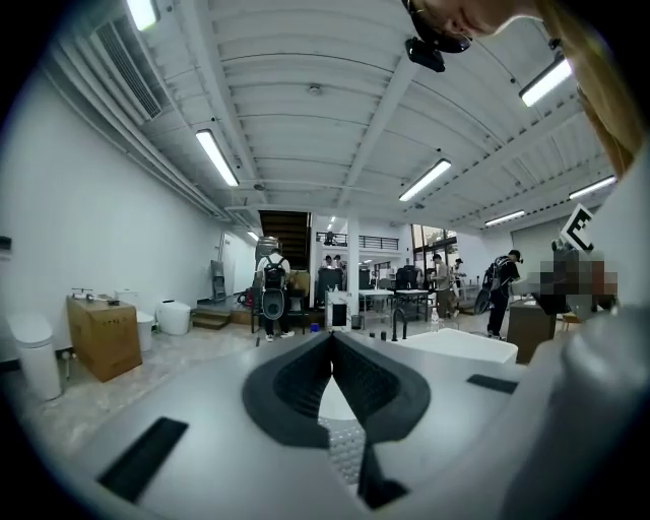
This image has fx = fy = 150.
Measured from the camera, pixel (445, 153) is 1.766 m away.
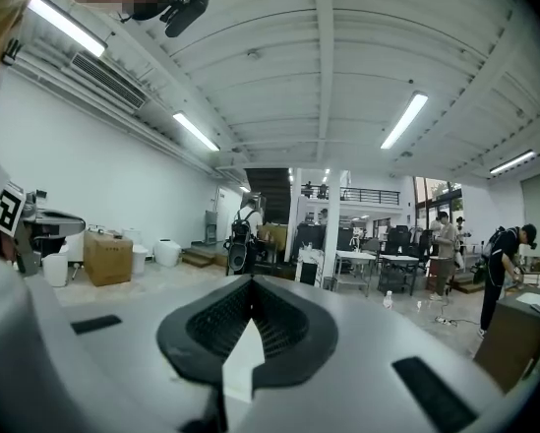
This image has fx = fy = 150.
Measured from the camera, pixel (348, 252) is 2.800 m away.
